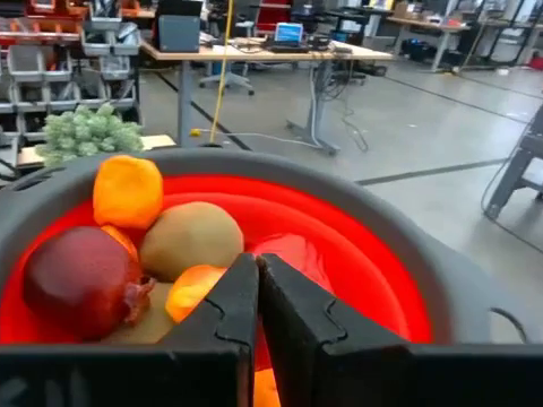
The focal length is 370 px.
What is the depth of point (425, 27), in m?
5.939
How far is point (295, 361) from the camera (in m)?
0.070
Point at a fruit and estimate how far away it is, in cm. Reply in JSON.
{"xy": [86, 286], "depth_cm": 14.2}
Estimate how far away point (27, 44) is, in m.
1.848
